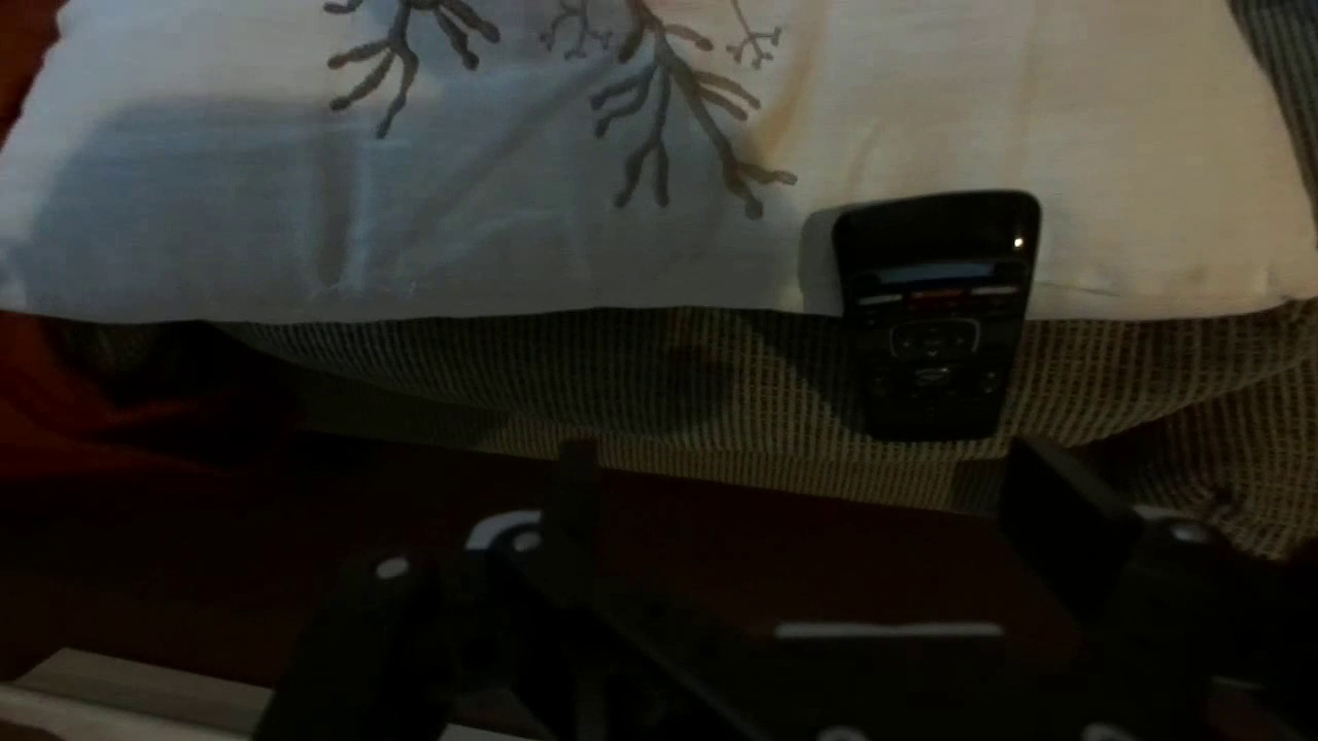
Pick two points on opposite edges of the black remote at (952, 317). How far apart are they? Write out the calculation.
True size ≈ 5.0 cm
Edge pixels: (850, 326), (1024, 312)
Size in pixels = √((1024 - 850)² + (326 - 312)²) = 175 px
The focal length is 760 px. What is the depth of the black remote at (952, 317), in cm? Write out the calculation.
Depth = focal length · true size / size in pixels = 760 · 5.0 / 175 = 21.7 cm
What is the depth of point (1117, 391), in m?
0.294
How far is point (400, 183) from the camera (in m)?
0.219
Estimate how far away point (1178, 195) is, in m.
0.216
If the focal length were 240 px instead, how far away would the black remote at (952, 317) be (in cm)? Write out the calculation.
Depth = focal length · true size / size in pixels = 240 · 5.0 / 175 = 6.9 cm
